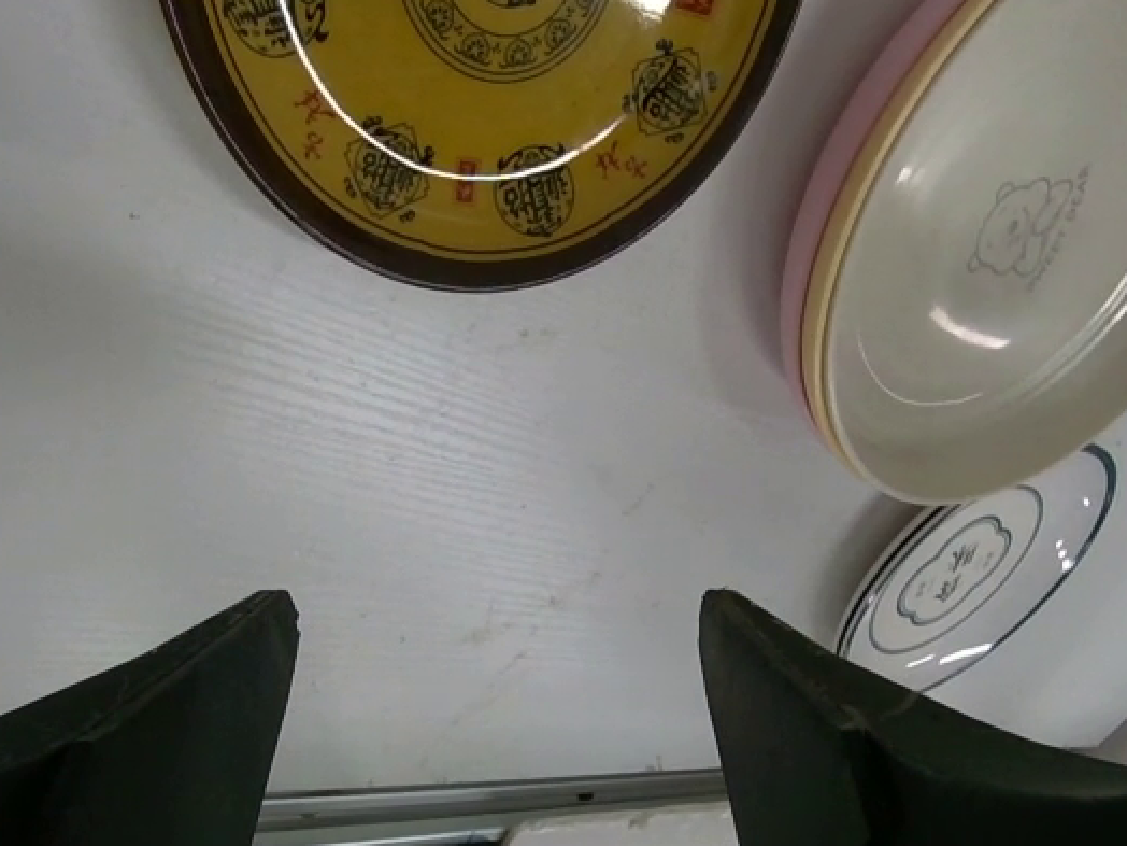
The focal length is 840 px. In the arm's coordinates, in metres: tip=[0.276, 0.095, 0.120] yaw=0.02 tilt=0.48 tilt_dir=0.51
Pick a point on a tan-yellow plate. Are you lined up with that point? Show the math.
Tan-yellow plate: at (463, 136)
Spot straight below the gripper: (333, 347)
Offset right in the image ≈ 0.038 m
Offset up in the image ≈ 0.051 m
Image right, in the arm's axes = (cos(yaw), sin(yaw)) = (cos(0.02), sin(0.02)) = (1.000, 0.020)
Image up, in the arm's axes = (-sin(yaw), cos(yaw)) = (-0.020, 1.000)
Move = offset right × image right + offset up × image up = 0.038 × (1.000, 0.020) + 0.051 × (-0.020, 1.000) = (0.037, 0.052) m
Goal = tip + move = (0.276, 0.095) + (0.037, 0.052) = (0.313, 0.147) m
Length of the move = √(0.037² + 0.052²) = 0.064 m
Lined up (within 0.02 m)? 0.064 ≥ 0.02, so no
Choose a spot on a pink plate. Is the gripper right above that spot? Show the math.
Pink plate: at (889, 72)
Spot straight below the gripper: (333, 347)
Offset right in the image ≈ 0.154 m
Offset up in the image ≈ 0.059 m
Image right, in the arm's axes = (cos(yaw), sin(yaw)) = (cos(0.02), sin(0.02)) = (1.000, 0.020)
Image up, in the arm's axes = (-sin(yaw), cos(yaw)) = (-0.020, 1.000)
Move = offset right × image right + offset up × image up = 0.154 × (1.000, 0.020) + 0.059 × (-0.020, 1.000) = (0.153, 0.062) m
Goal = tip + move = (0.276, 0.095) + (0.153, 0.062) = (0.429, 0.157) m
Length of the move = √(0.153² + 0.062²) = 0.165 m
Lined up (within 0.02 m)? 0.165 ≥ 0.02, so no
